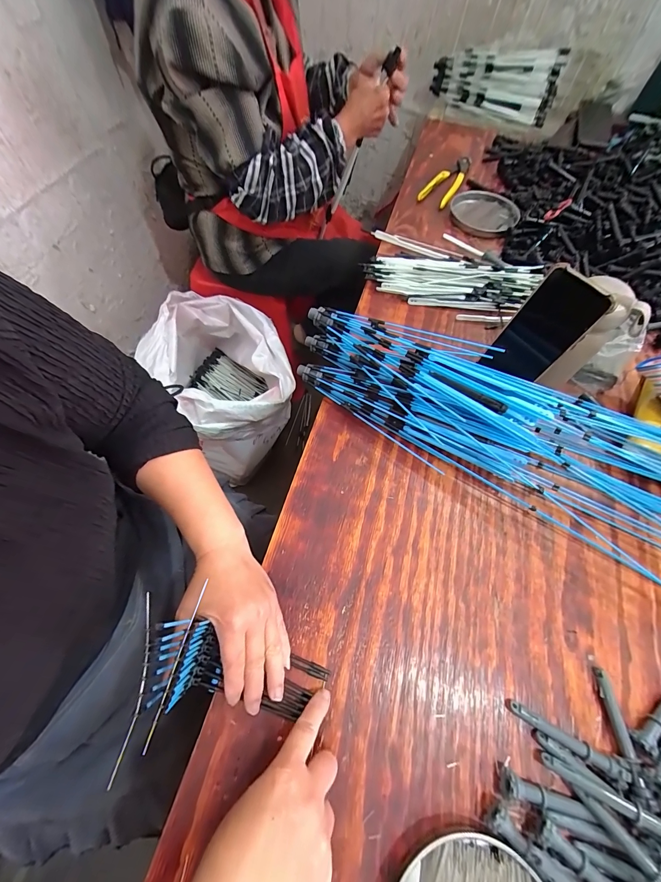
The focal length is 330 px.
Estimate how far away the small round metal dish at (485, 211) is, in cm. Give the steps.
Edge pixels: (449, 208), (520, 218)
Actual span parallel to the image plane ≈ 14.4 cm
Span in the image = √((520 − 449)² + (218 − 208)²) = 72 px
Depth = focal length × actual span / span in the image = 330 × 14.4 / 72 = 66.0 cm
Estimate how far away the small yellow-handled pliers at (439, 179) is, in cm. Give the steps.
Edge pixels: (416, 201), (469, 158)
Actual span parallel to the image plane ≈ 14.5 cm
Span in the image = √((469 − 416)² + (201 − 158)²) = 68 px
Depth = focal length × actual span / span in the image = 330 × 14.5 / 68 = 70.4 cm
